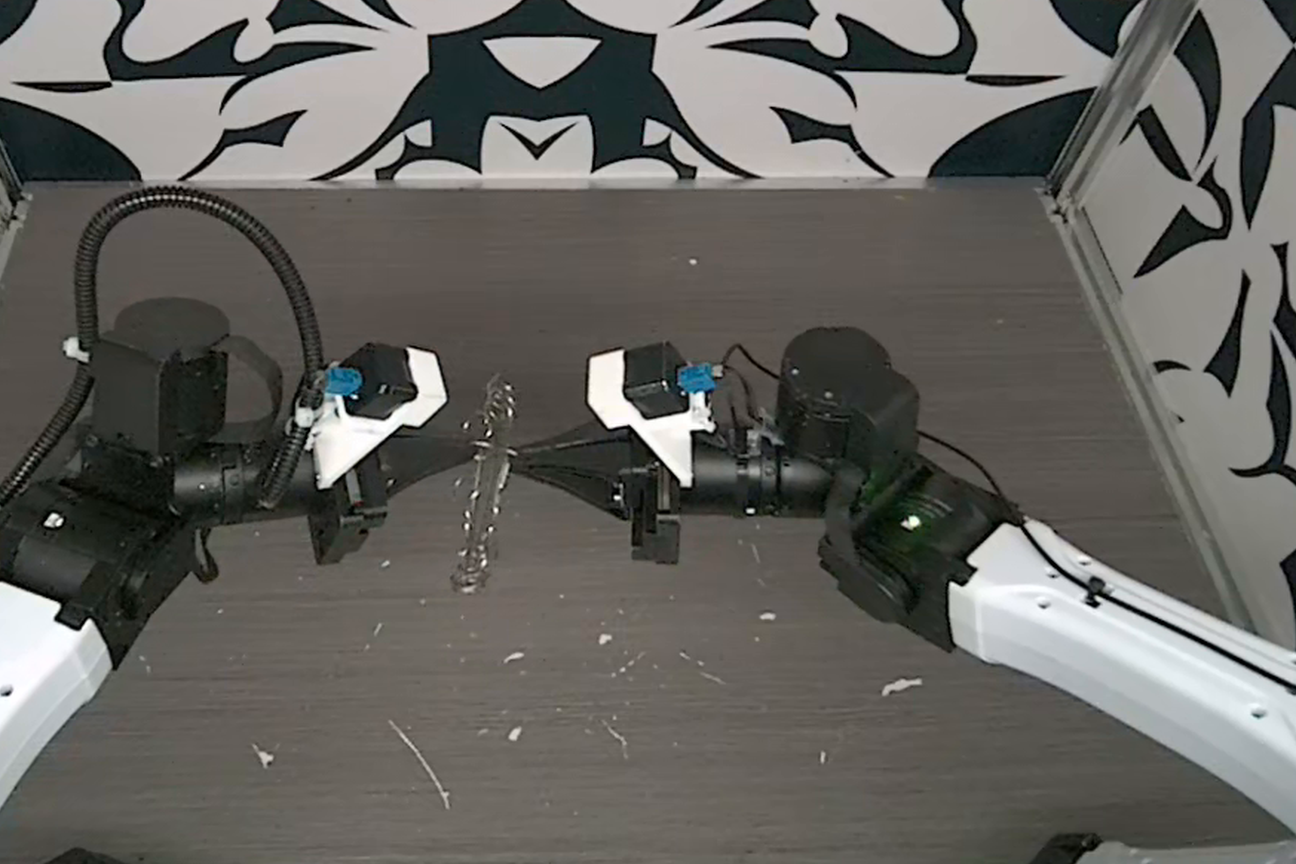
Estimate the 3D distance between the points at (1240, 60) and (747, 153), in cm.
45.5
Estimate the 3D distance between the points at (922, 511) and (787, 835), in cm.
35.1
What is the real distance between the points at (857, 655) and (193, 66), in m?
0.830
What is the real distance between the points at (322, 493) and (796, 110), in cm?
79.2
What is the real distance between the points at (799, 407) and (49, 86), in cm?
89.4
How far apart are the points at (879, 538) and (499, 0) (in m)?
0.680
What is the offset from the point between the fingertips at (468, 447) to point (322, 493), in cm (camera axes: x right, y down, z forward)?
-7.9, 1.7, -6.6
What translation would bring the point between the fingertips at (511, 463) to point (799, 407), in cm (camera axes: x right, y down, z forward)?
15.0, -4.2, -8.7
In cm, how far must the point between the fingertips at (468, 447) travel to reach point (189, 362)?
19.8
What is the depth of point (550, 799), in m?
0.836
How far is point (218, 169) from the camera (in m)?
1.262
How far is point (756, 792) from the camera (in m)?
0.841
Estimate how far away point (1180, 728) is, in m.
0.495
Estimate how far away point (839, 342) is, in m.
0.598
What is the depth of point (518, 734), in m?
0.864
